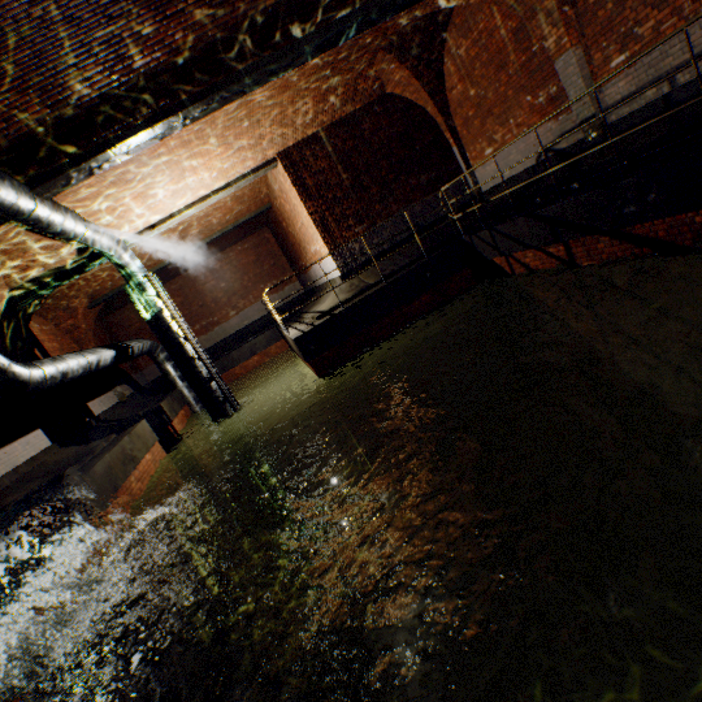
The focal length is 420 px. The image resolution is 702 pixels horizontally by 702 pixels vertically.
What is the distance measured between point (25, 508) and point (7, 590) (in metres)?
1.79

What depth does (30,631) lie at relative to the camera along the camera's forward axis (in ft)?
15.9

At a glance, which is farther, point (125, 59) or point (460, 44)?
point (460, 44)

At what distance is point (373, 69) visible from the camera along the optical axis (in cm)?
1102

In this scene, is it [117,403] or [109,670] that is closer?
[109,670]

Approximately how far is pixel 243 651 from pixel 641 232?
10.2 metres

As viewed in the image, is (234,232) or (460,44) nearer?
(460,44)

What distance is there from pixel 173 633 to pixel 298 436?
1228 centimetres

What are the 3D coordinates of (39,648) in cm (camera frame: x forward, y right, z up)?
(461, -372, -356)

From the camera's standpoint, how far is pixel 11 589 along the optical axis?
497cm

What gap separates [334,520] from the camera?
11365 mm

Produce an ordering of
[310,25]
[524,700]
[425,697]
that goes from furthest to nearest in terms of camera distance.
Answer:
[310,25] → [425,697] → [524,700]

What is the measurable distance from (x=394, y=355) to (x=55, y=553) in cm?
793

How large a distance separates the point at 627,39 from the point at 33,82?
29.9 ft

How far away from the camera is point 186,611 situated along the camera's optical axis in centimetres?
790

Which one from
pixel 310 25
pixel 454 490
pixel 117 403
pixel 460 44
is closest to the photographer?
pixel 310 25

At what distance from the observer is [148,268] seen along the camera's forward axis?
15915 mm

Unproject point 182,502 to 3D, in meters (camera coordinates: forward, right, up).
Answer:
(10.66, -4.49, -4.06)

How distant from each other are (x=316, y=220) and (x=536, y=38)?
20.7 feet

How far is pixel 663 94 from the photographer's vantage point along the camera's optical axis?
7.49 meters

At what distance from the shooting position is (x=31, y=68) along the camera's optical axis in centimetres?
502

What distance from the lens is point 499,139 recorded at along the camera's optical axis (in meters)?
11.4

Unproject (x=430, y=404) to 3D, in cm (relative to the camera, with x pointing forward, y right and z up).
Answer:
(1114, 212, -148)
